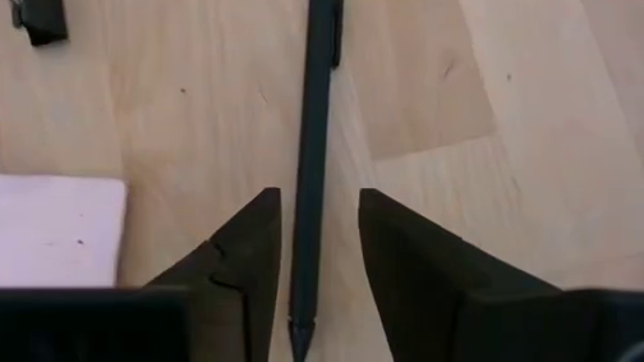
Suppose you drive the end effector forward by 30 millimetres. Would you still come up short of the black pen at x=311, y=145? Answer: Yes
